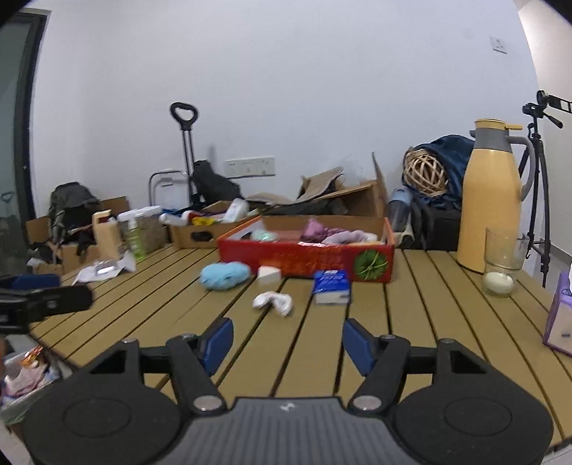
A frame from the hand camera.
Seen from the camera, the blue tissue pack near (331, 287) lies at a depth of 39.0 cm.
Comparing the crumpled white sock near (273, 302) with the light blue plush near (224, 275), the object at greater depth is the light blue plush.
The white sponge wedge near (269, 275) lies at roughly 46.9 cm from the camera.
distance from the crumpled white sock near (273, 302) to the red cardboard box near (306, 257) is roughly 11.3 cm
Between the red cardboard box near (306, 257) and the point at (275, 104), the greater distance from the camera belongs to the point at (275, 104).
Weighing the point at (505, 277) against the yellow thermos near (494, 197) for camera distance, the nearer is the point at (505, 277).
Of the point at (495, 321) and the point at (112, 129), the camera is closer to the point at (495, 321).
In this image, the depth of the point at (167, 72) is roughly 123.6 cm.
